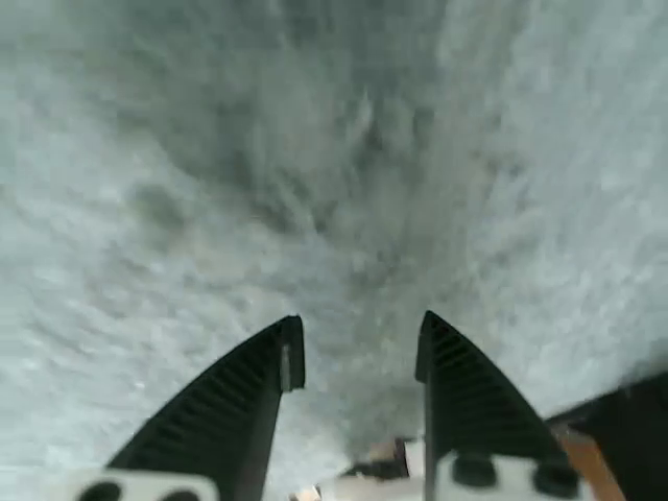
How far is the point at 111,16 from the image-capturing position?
91 mm

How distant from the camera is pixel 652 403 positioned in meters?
0.224

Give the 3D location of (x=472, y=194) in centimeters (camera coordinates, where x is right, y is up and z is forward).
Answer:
(3.8, 1.6, 13.0)

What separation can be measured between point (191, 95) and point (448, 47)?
56mm

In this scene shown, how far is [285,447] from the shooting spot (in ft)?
0.743

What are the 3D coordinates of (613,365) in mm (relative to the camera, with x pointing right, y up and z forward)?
(122, -49, 206)

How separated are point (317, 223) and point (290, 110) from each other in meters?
0.035

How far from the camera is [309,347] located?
17.1 cm

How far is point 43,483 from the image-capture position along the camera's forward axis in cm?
22.7

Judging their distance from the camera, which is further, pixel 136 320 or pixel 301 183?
pixel 136 320

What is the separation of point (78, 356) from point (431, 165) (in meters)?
0.132

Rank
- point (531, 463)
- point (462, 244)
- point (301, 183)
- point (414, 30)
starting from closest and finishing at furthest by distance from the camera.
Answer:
point (531, 463) < point (414, 30) < point (301, 183) < point (462, 244)

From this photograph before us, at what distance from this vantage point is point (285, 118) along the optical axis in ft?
0.356

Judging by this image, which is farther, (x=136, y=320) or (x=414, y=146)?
(x=136, y=320)

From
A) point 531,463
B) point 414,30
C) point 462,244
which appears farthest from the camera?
point 462,244

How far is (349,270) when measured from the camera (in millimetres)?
145

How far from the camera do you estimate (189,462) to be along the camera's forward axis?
3.20 inches

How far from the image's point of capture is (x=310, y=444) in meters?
0.227

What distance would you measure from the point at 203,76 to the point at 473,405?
0.088 m

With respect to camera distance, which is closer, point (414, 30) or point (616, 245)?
point (414, 30)

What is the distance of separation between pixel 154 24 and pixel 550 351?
17.9 cm

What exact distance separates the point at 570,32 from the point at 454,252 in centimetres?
6.5

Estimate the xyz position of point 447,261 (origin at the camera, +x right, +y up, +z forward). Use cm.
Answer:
(3.6, -0.3, 14.7)
